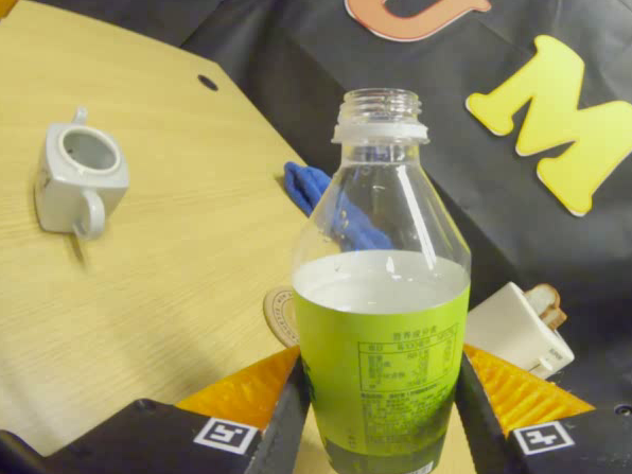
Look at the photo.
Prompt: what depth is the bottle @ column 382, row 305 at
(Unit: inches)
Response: 4 in

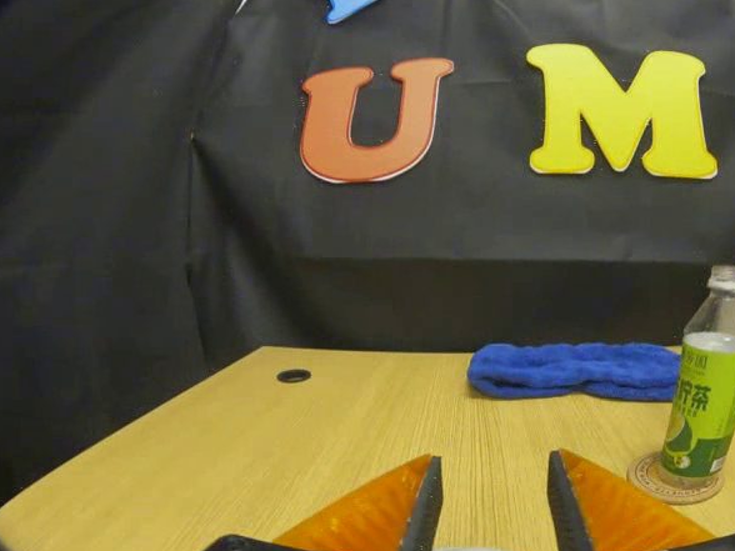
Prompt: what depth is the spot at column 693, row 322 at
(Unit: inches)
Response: 8 in

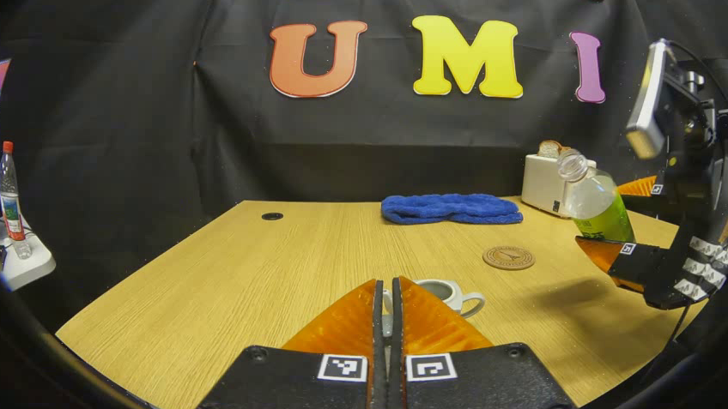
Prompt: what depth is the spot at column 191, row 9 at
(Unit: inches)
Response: 22 in

